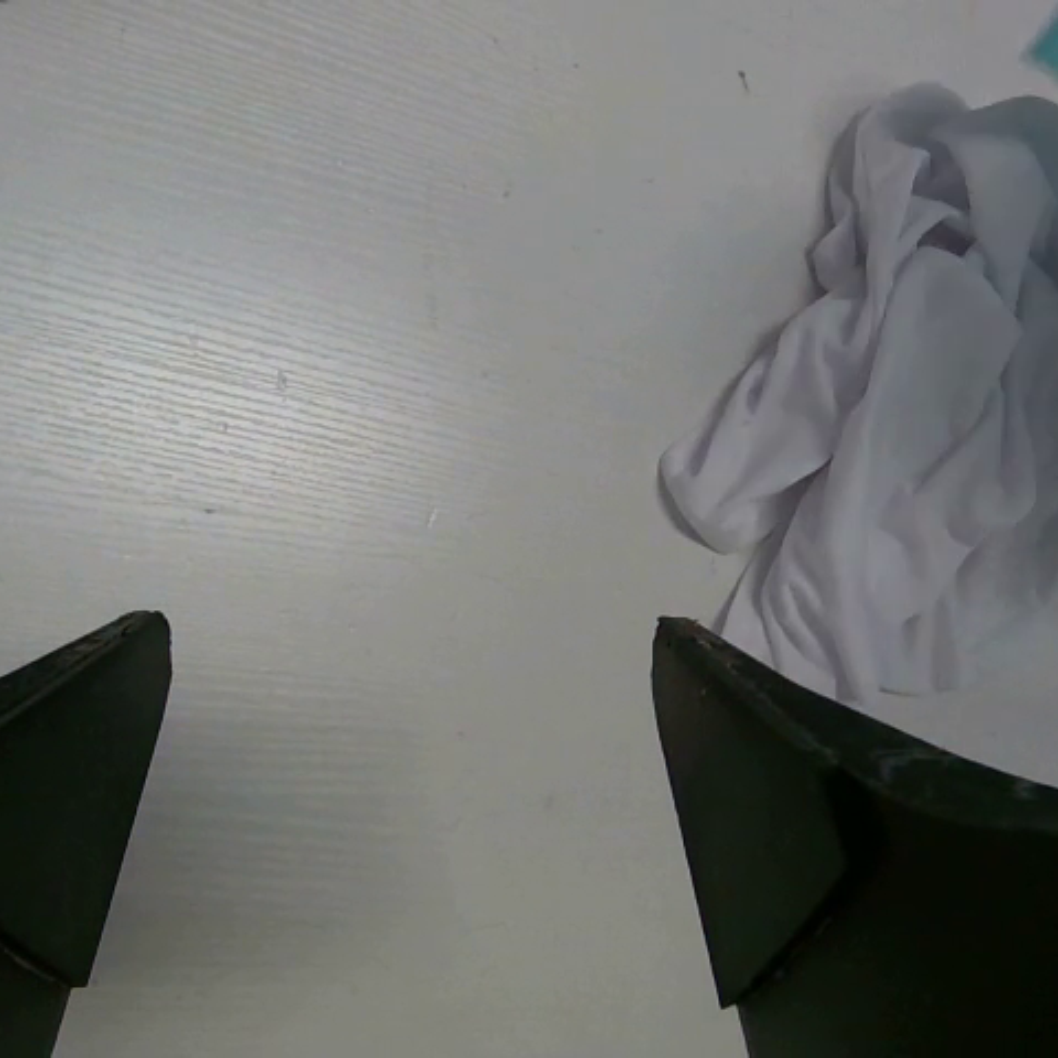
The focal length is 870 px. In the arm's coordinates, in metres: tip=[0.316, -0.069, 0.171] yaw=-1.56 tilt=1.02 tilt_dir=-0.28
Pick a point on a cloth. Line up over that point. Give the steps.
Cloth: at (946, 424)
Where the gripper would land: (225, 615)
Offset right in the image ≈ 0.294 m
Offset up in the image ≈ 0.082 m
Image right, in the arm's axes = (cos(yaw), sin(yaw)) = (cos(-1.56), sin(-1.56)) = (0.011, -1.000)
Image up, in the arm's axes = (-sin(yaw), cos(yaw)) = (1.000, 0.011)
Move = offset right · image right + offset up · image up = 0.294 · (0.011, -1.000) + 0.082 · (1.000, 0.011) = (0.085, -0.293) m
New position = tip + move = (0.316, -0.069) + (0.085, -0.293) = (0.401, -0.362) m
Distance to move = √(0.085² + (-0.293)²) = 0.305 m
Lined up before moving (within 0.02 m)? 0.305 ≥ 0.02, so no
